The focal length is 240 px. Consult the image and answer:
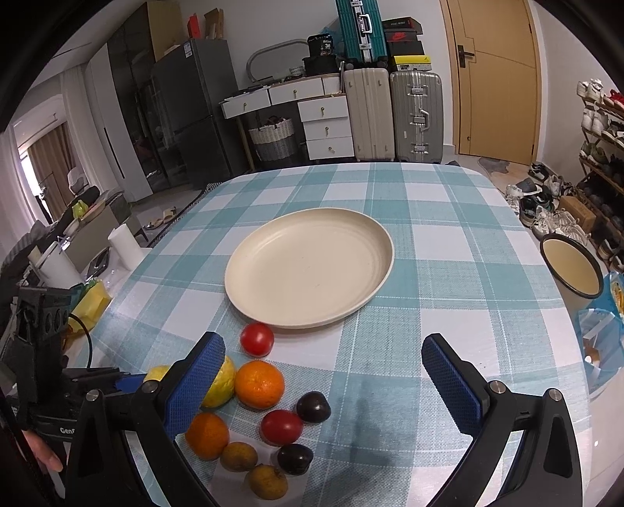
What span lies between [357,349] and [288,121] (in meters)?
1.914

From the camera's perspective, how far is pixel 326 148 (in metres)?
1.691

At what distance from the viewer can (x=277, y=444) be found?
144 millimetres

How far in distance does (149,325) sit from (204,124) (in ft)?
6.733

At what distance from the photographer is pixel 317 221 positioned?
35.4 cm

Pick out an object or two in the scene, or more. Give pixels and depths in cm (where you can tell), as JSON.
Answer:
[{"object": "held fruit", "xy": [156, 373]}, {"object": "trash can", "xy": [571, 269]}, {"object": "checked tablecloth", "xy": [449, 218], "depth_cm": 33.3}]

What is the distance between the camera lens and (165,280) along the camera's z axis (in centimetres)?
33.9

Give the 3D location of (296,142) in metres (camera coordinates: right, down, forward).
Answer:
(-0.226, -1.059, 1.789)

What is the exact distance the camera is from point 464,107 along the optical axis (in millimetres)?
1566

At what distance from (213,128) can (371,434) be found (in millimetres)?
2210

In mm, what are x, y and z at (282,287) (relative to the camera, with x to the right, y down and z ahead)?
(-48, 21, 280)

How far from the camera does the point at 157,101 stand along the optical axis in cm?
151.7

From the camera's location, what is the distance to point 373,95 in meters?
1.303

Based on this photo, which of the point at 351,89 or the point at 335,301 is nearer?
the point at 335,301

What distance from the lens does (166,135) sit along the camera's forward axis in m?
1.816

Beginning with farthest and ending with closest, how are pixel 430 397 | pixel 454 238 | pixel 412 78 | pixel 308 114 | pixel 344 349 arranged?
pixel 308 114
pixel 412 78
pixel 454 238
pixel 344 349
pixel 430 397

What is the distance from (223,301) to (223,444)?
180 millimetres

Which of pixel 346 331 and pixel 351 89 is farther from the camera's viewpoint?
pixel 351 89
